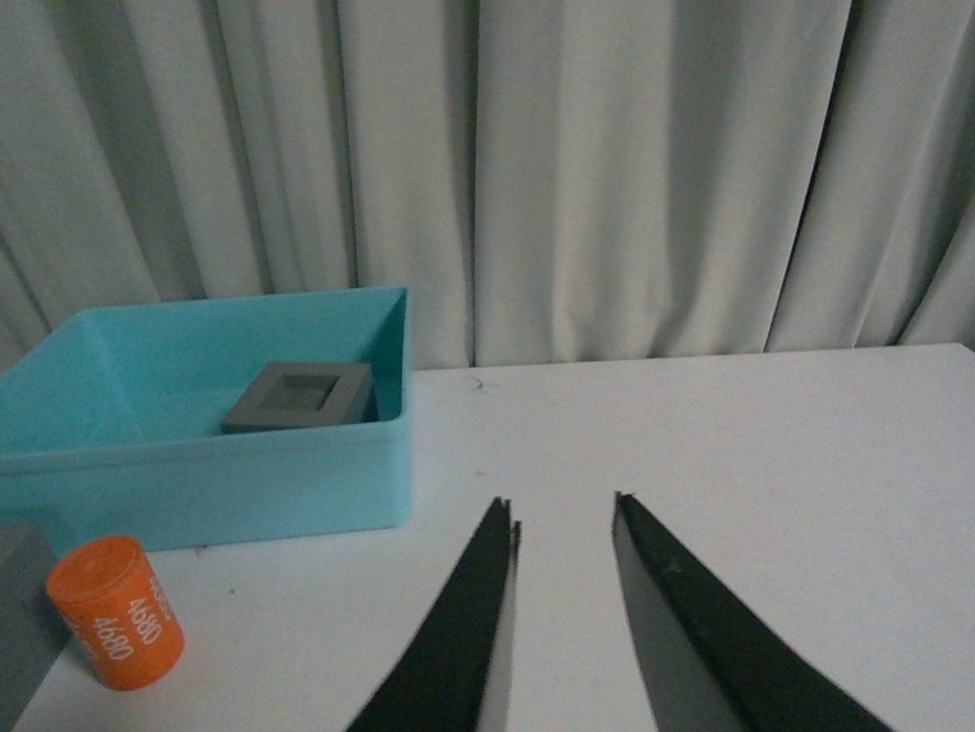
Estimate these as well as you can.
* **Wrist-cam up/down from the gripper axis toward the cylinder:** down
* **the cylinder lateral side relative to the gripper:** left
